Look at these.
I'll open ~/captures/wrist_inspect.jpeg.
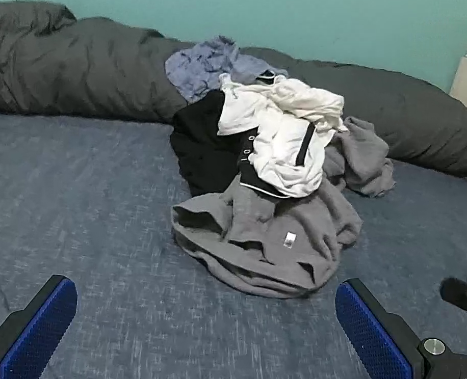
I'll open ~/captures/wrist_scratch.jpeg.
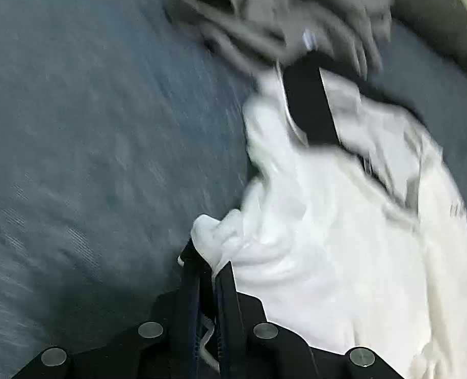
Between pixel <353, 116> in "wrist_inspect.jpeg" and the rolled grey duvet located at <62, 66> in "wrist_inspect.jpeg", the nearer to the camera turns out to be the rolled grey duvet located at <62, 66> in "wrist_inspect.jpeg".
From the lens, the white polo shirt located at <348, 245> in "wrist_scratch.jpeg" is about 24.0 cm away.
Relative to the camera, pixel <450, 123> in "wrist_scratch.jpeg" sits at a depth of 55.4 cm.
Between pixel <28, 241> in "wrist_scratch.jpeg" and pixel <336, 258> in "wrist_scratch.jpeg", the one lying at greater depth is pixel <336, 258> in "wrist_scratch.jpeg".
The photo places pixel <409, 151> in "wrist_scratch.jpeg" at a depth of 35.3 cm.
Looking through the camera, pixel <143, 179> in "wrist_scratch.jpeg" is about 19.8 cm away.
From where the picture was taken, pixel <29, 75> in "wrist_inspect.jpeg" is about 53.6 cm away.
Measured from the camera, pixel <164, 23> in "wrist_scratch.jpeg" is 27.6 cm away.
